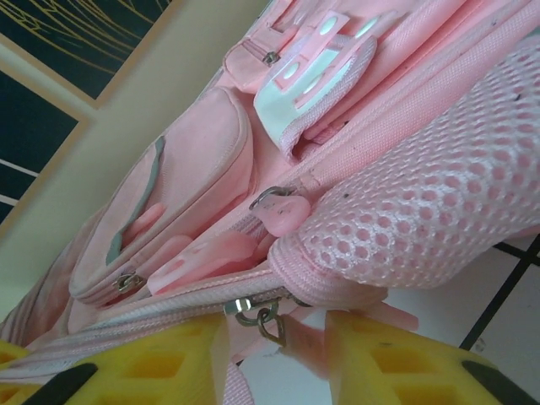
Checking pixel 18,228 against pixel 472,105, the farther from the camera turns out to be pixel 18,228.
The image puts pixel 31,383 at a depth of 0.116 metres.
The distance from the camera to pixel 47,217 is 0.543 metres.
